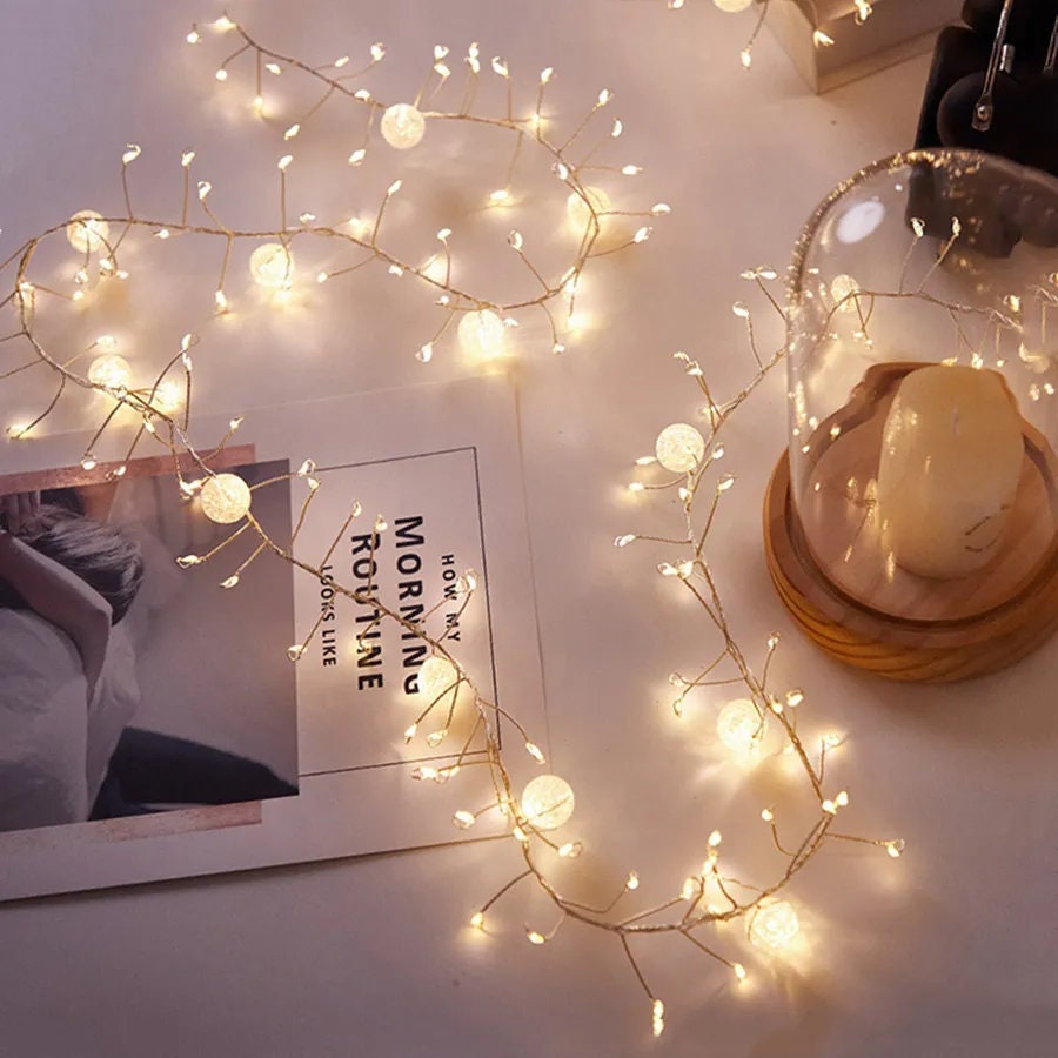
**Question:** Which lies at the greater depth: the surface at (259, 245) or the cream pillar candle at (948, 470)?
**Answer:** The surface at (259, 245).

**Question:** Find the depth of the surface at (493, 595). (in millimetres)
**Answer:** ~732 millimetres.

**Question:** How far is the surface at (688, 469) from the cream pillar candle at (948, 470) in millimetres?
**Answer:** ~108 millimetres.

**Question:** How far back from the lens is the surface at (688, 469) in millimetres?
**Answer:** ~735 millimetres.

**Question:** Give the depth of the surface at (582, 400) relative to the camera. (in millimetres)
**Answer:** ~763 millimetres.

